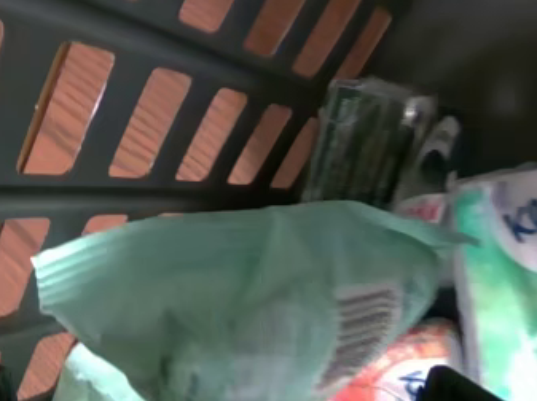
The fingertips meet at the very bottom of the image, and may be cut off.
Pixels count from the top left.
Aligning the claw with the barcode seen at (370, 303) in the tool frame takes 3.0 centimetres right and 1.5 centimetres up.
Ignoring sideways offset, the barcode seen at (370, 303) is ahead of the fingertips along the tool axis by 0.8 centimetres.
The left/right displacement of the packet seen at (238, 306) relative to the tool tip is 0.5 centimetres right.
